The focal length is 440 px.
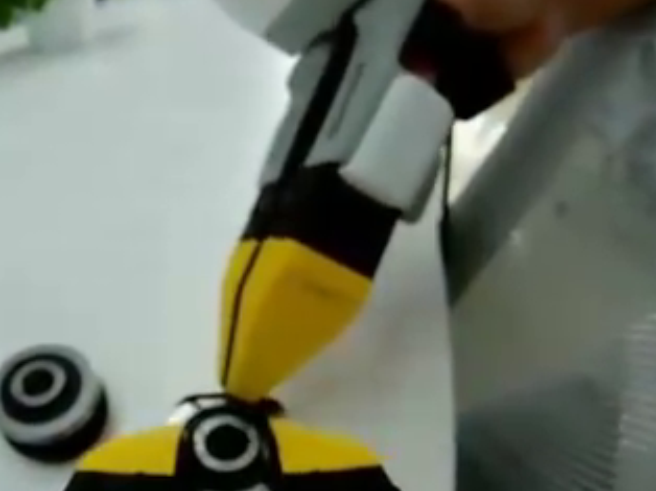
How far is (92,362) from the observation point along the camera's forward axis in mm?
156

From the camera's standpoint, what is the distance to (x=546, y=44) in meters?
0.151

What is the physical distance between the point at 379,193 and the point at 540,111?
0.174 m

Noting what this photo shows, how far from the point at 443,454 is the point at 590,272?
99 mm

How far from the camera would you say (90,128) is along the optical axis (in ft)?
1.121

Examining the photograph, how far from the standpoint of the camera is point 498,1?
5.04 inches

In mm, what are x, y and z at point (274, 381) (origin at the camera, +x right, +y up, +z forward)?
(-14, -38, 119)

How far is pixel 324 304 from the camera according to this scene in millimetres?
109

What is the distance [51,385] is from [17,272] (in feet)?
0.326

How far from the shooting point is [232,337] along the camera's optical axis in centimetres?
12.5

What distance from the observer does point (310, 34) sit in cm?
14.9

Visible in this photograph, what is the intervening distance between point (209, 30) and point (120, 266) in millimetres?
693

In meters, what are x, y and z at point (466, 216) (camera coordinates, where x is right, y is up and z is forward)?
(0.085, 0.016, 0.259)

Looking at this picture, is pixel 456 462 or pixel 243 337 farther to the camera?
pixel 456 462

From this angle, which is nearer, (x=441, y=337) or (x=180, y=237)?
(x=441, y=337)

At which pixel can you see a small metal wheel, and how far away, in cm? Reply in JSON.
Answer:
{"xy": [226, 456], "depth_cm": 11.8}

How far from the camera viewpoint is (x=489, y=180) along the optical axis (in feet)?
0.821

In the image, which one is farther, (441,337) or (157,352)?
(441,337)
